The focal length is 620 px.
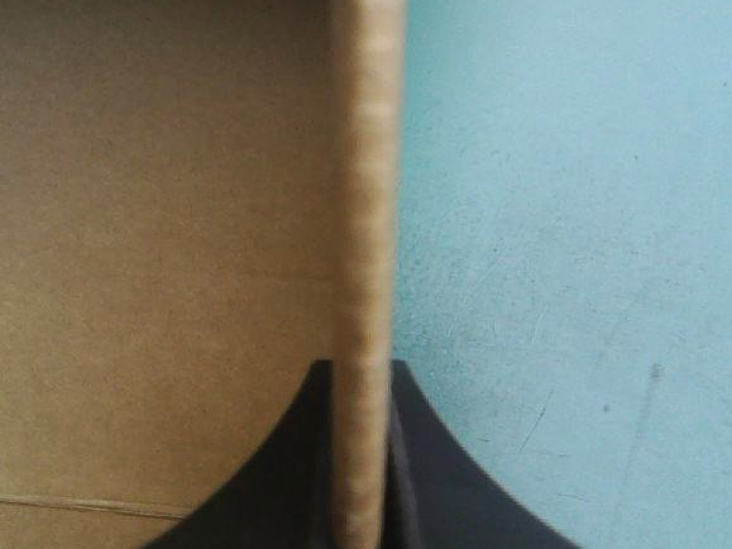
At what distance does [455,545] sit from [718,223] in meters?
0.413

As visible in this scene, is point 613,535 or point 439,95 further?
point 439,95

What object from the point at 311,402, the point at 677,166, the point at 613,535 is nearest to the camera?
the point at 311,402

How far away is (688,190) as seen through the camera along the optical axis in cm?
42.1

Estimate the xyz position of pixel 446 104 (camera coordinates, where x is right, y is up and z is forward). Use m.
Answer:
(0.060, 0.126, 0.457)

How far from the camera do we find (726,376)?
1.251ft

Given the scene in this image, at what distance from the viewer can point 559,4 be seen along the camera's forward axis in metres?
0.478

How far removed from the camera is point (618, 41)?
46.3 centimetres

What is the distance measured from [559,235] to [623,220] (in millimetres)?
43

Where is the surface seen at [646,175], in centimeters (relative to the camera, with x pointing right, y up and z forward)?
(18.9, 6.7, 42.6)

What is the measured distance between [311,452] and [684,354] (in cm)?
36.1

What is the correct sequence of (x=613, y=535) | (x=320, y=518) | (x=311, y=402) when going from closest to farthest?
(x=320, y=518) < (x=311, y=402) < (x=613, y=535)

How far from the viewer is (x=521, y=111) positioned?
45.0 cm

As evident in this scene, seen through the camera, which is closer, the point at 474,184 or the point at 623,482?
the point at 623,482

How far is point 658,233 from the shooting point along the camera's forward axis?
1.354ft

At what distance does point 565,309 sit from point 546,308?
0.45 inches

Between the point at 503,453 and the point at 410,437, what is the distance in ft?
1.003

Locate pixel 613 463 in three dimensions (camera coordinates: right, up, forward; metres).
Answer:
(0.142, -0.108, 0.372)

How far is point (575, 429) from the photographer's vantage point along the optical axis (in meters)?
0.379

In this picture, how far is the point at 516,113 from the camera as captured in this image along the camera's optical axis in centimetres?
45.0

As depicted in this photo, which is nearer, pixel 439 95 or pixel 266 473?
pixel 266 473

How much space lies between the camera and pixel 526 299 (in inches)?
15.99

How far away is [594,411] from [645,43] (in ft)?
0.893
